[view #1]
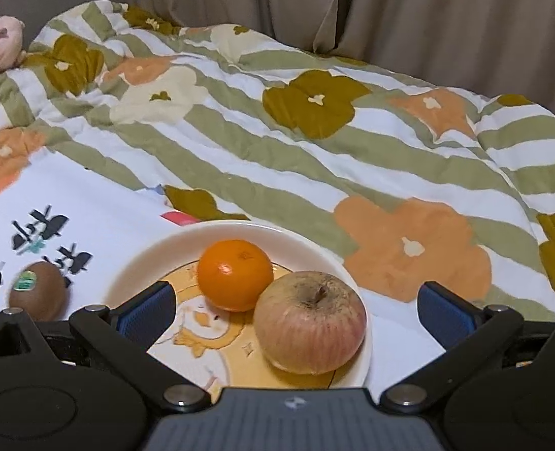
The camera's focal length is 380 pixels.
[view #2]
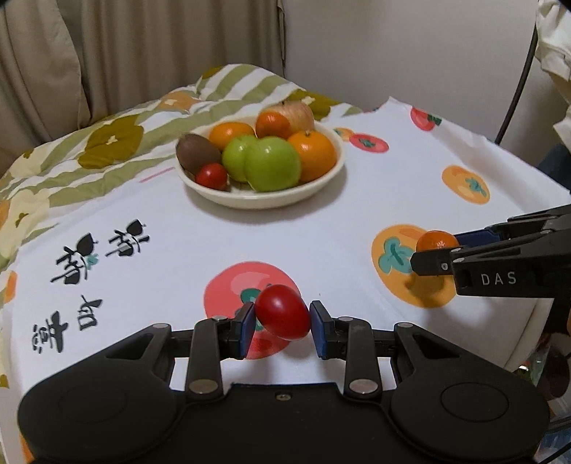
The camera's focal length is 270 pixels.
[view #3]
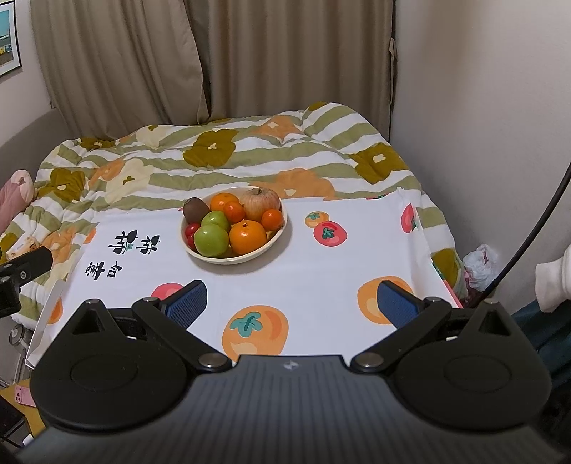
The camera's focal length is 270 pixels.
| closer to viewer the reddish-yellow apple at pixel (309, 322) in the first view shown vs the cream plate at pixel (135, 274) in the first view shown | reddish-yellow apple |
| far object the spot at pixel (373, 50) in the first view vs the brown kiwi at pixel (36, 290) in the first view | spot at pixel (373, 50) in the first view |
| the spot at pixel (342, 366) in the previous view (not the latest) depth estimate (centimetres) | 17.1 |
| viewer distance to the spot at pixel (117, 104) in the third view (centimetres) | 129.0 |
